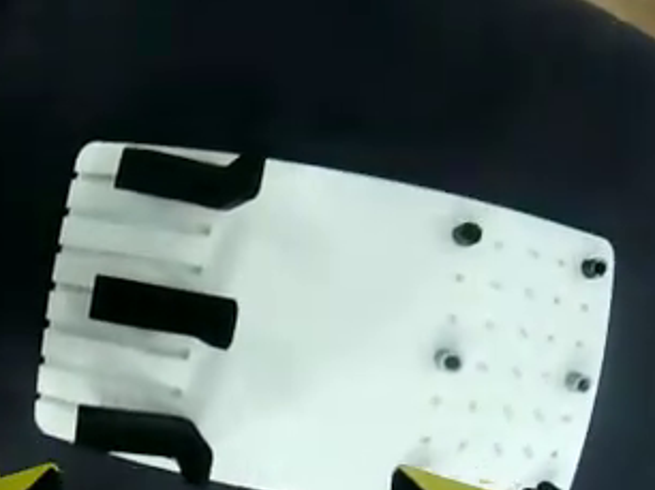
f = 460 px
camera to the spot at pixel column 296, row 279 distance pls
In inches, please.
8.2 inches
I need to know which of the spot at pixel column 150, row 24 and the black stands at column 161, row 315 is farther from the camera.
The spot at pixel column 150, row 24
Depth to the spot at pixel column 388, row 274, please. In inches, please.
8.3 inches
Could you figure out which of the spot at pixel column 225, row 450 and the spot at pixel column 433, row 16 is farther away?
The spot at pixel column 433, row 16
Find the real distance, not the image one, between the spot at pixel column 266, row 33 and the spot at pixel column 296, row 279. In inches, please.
5.4 inches
